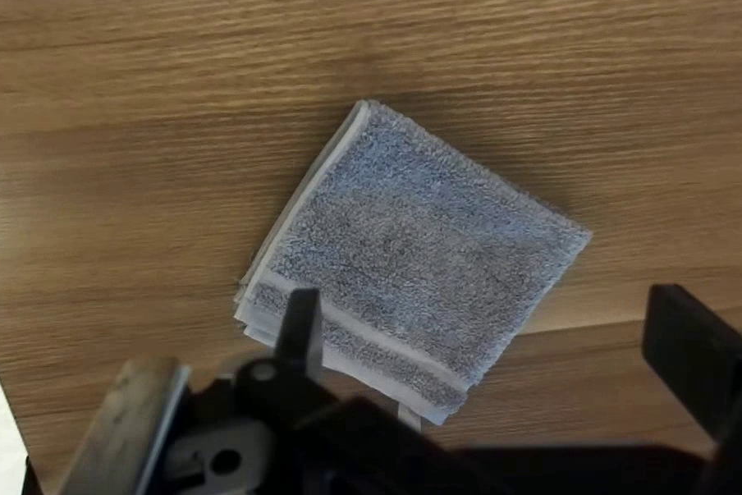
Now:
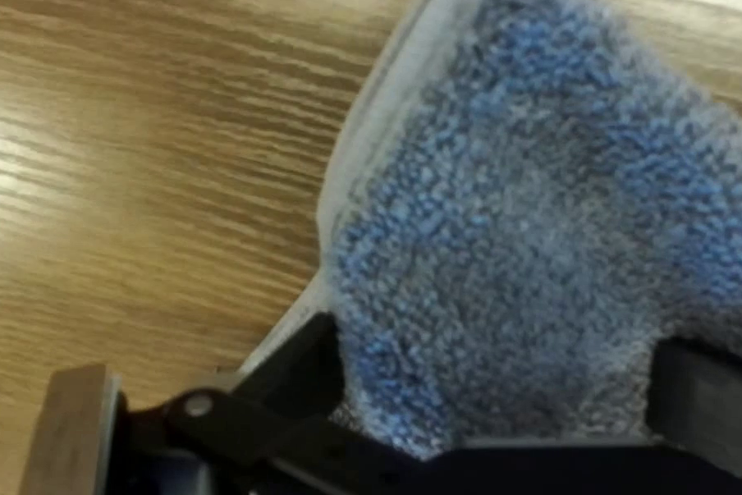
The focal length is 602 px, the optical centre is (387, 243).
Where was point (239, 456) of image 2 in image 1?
on the gripper
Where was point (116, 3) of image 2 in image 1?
[452, 106]
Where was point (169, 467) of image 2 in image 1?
on the gripper
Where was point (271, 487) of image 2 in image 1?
on the gripper
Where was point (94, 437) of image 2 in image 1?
on the gripper
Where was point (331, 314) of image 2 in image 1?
on the gripper
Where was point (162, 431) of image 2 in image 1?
on the gripper
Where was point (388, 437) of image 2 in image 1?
on the gripper
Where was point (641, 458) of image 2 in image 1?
on the gripper
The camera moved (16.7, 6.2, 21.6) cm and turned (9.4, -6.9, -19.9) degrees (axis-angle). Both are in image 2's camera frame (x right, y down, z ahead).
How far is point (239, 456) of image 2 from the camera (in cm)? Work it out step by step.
Same point in image 1: it moves with the camera, so can't triangulate
Estimated depth ≈ 9.2 cm
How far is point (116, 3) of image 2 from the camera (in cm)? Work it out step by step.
Same point in image 1: (452, 106)
Lens distortion: small
Without the rotation = (452, 106) rotated by (-9.4, 6.9, 19.9) degrees = (550, 246)
Parallax in x = 550 − 116 = 434 px
Pixels from centre = 550 − 387 = 163 px
Depth = (focal length × move right − pixels from centre × move ahead) ÷ parallax = (602 × 16.7 − 163 × 21.6) ÷ 434 = (10053.4 − 3520.8) ÷ 434 = 6532.6 ÷ 434 = 15.1 cm
